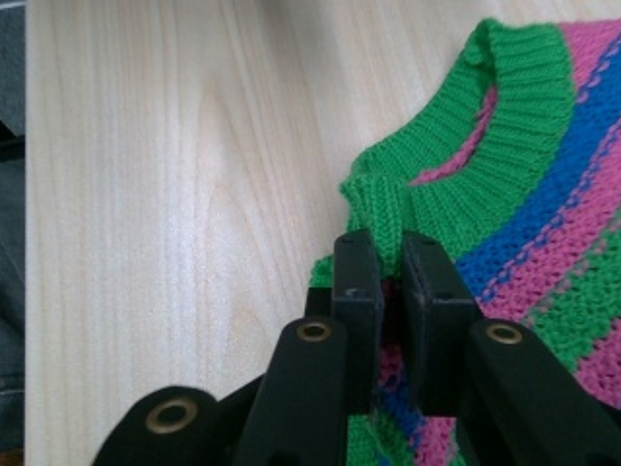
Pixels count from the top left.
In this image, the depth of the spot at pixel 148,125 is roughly 16.0 centimeters.
